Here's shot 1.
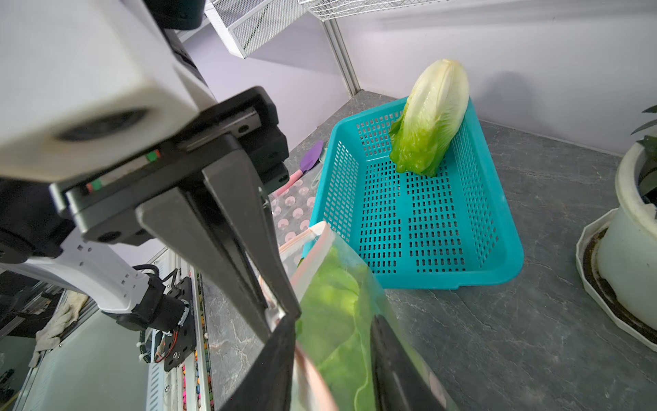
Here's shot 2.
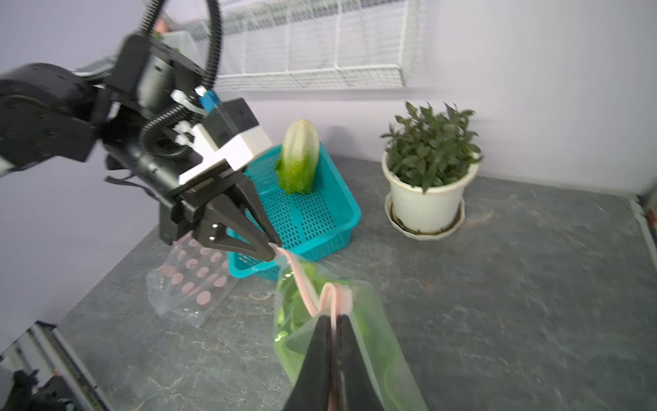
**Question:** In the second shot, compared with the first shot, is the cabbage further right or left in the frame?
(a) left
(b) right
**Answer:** a

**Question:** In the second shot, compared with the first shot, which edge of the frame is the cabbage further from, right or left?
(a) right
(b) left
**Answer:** a

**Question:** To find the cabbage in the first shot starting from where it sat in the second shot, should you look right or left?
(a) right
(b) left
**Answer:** a

